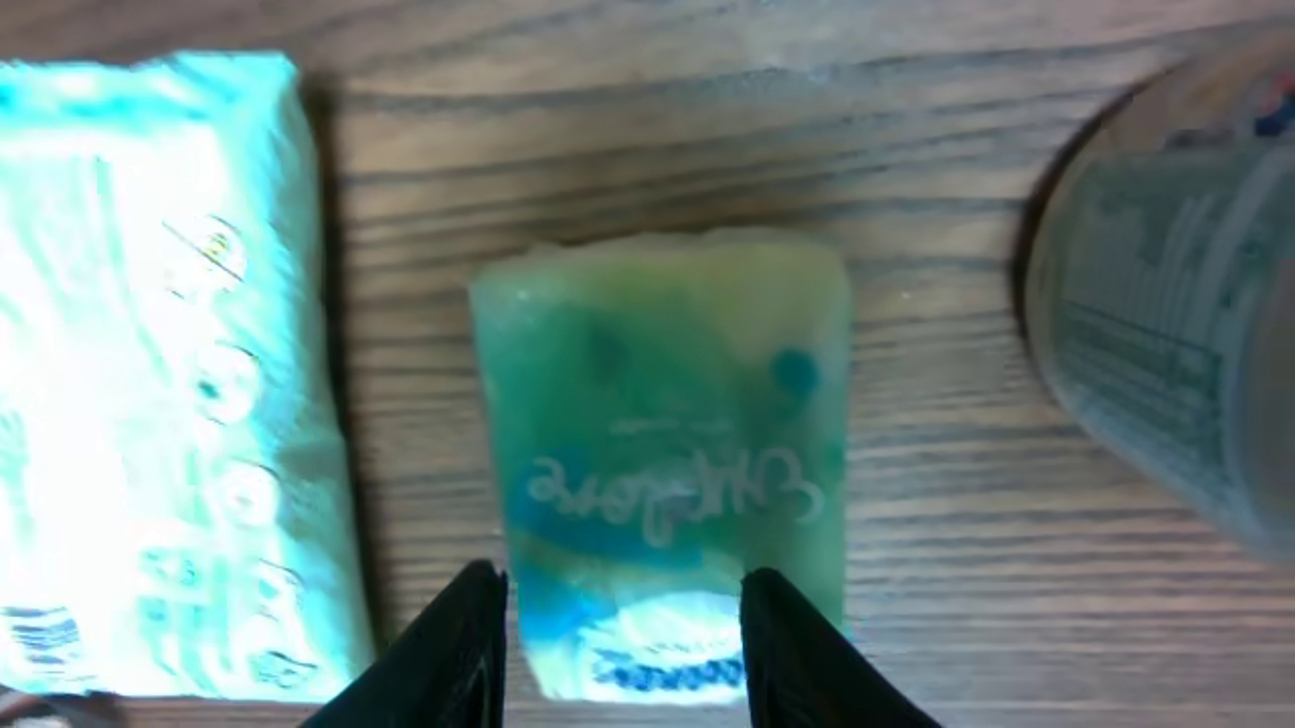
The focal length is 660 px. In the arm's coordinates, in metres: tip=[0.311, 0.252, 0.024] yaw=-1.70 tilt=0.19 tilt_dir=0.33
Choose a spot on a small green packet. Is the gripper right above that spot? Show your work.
Small green packet: pixel (658, 445)
Where the gripper would land: (641, 593)
Offset right in the image ≈ 0.002 m
Offset up in the image ≈ 0.023 m
Image right, in the arm's axes = (cos(yaw), sin(yaw)) = (cos(-1.70), sin(-1.70)) = (-0.129, -0.992)
Image up, in the arm's axes = (-sin(yaw), cos(yaw)) = (0.992, -0.129)
Move = offset right × image right + offset up × image up = 0.002 × (-0.129, -0.992) + 0.023 × (0.992, -0.129) = (0.023, -0.005) m
Target = tip + move = (0.311, 0.252) + (0.023, -0.005) = (0.334, 0.247) m
Length of the move = √(0.023² + (-0.005)²) = 0.024 m
Lined up (within 0.02 m)? 0.024 ≥ 0.02, so no
